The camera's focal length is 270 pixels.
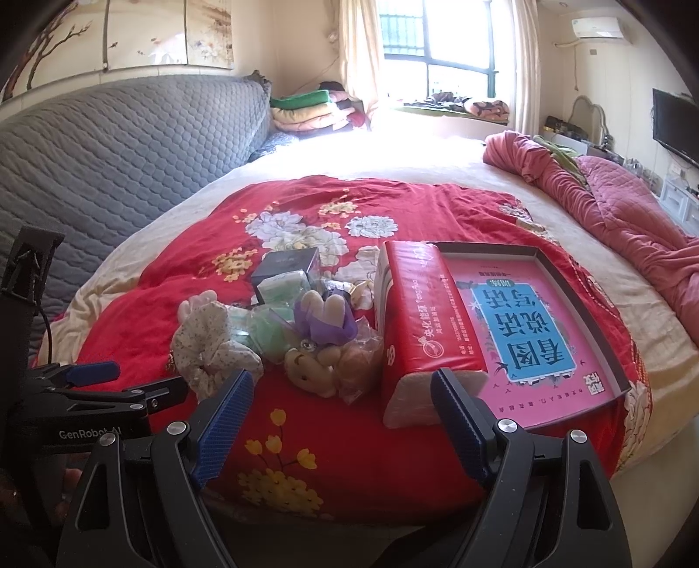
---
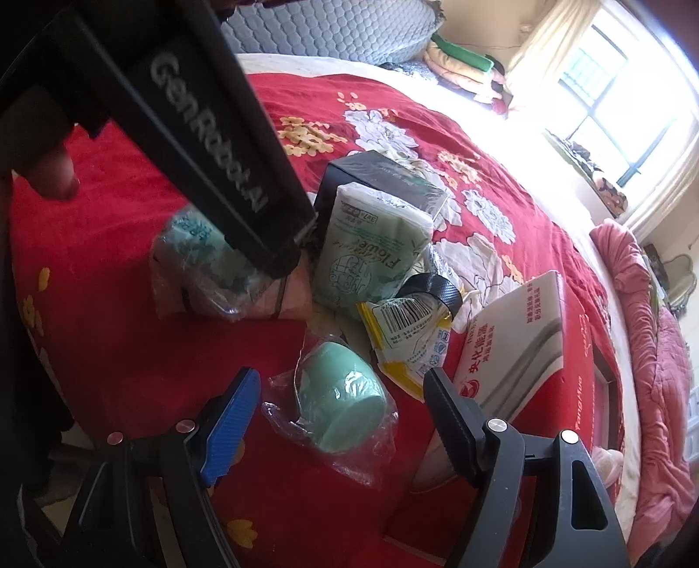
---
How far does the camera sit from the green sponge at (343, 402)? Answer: 10.3 cm.
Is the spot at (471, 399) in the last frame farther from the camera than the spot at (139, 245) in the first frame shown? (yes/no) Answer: No.
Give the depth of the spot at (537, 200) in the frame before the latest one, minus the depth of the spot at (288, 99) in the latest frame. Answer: 37.2 cm.
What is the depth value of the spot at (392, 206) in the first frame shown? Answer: 60.1 cm.
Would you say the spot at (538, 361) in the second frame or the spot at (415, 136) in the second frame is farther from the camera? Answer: The spot at (415, 136) in the second frame.
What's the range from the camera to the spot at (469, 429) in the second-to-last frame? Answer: 7.5 cm.
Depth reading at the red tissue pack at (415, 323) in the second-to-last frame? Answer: 20.5 cm.
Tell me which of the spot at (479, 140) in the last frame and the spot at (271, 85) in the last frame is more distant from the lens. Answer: The spot at (479, 140) in the last frame.
